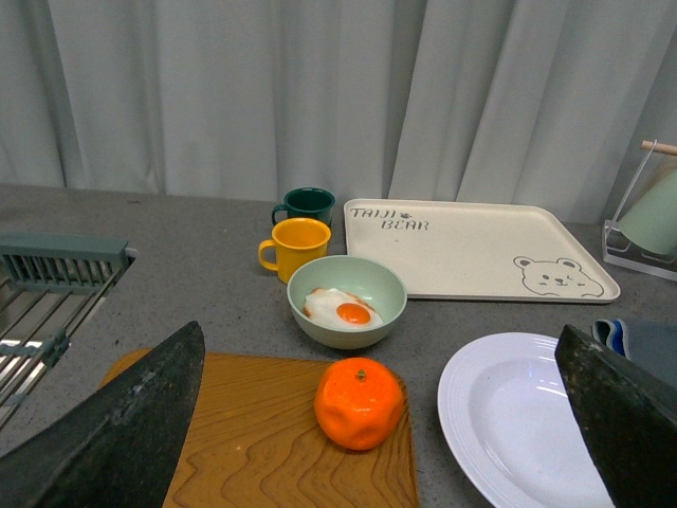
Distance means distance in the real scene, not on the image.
Question: Tell me the distance between the spot at (125, 285) and the spot at (512, 450).
Answer: 49 centimetres

Question: Seen from the camera, which is farther off, the spot at (512, 450) or the spot at (128, 412)?
Answer: The spot at (512, 450)

Question: I want to know how far the spot at (610, 363) is from the camera.
Answer: 8 centimetres

Question: What's the z-distance of the spot at (212, 94) from the camera?
Answer: 67 centimetres

Question: What distance is the spot at (308, 188) from the camera at?
Answer: 66 centimetres

